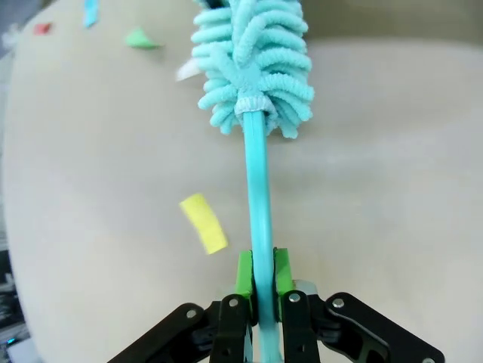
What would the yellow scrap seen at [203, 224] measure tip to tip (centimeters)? 5.2 centimeters
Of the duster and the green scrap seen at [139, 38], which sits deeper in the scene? The green scrap
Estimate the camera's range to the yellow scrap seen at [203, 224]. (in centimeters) 23.0 centimeters
